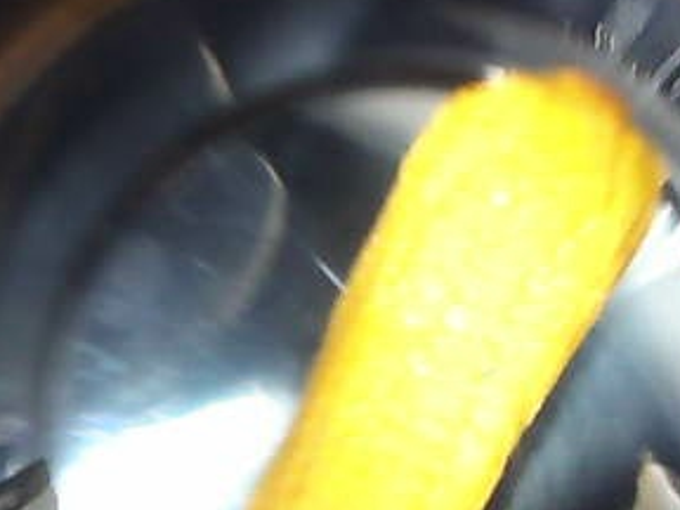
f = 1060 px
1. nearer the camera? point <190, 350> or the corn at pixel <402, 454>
the corn at pixel <402, 454>
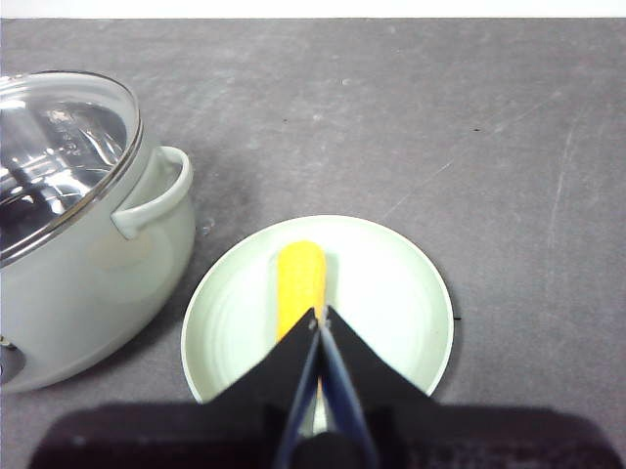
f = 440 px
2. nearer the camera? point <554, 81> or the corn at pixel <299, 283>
the corn at pixel <299, 283>
